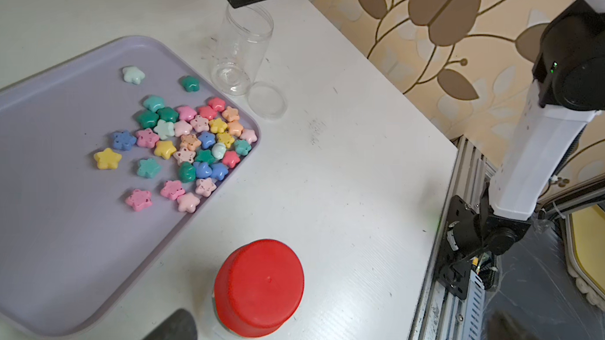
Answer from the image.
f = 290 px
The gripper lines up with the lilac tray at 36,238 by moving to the left.
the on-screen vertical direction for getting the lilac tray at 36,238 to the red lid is down
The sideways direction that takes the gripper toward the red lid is left.
